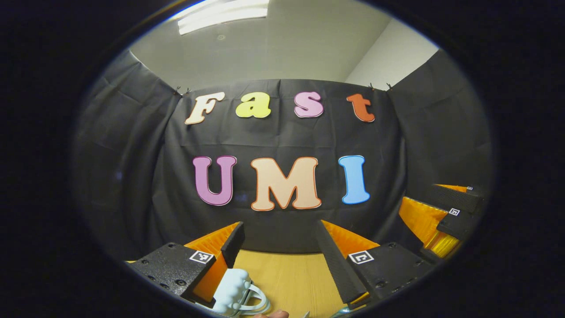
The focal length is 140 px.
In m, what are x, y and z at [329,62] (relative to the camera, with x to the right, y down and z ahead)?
(0.858, -2.035, 1.826)

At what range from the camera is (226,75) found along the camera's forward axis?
2243 millimetres

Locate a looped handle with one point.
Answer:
[261,293]

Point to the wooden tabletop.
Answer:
(291, 274)

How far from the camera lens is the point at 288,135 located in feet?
2.57

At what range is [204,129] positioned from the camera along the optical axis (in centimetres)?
83.3

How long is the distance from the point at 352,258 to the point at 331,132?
80.0 centimetres

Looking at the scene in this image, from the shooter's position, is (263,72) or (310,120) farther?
(263,72)

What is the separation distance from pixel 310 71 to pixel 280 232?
9.592 feet

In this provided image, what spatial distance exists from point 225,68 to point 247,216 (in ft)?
9.58

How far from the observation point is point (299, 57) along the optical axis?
1829mm

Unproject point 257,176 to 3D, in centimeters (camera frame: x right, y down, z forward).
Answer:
(-12.6, 8.0, 71.2)

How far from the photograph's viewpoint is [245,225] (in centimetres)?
66.7

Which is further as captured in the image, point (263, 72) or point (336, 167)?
point (263, 72)

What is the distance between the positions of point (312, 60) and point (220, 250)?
2862mm

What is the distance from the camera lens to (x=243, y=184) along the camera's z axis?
709 mm

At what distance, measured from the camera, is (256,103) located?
864 millimetres

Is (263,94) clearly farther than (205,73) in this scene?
No

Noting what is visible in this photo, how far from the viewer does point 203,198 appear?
2.306 feet
